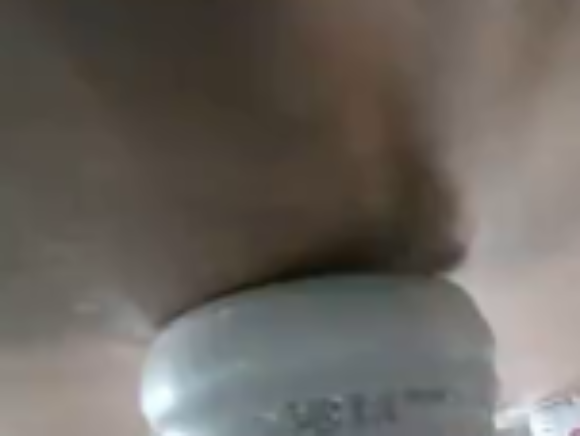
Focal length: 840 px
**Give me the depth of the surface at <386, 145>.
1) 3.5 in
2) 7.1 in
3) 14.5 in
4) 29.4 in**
1

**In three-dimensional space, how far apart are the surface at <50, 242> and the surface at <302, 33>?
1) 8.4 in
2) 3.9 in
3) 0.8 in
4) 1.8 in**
4

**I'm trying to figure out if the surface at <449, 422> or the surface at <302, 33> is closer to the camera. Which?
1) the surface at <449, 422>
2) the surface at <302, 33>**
2

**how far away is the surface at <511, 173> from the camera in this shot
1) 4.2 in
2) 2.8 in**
1

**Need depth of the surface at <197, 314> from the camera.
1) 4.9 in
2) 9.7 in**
1

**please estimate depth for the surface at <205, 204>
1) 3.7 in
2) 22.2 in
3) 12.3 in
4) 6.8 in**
1

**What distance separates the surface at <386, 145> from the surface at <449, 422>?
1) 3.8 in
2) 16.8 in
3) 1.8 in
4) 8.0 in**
3

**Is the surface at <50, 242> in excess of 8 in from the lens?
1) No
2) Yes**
1

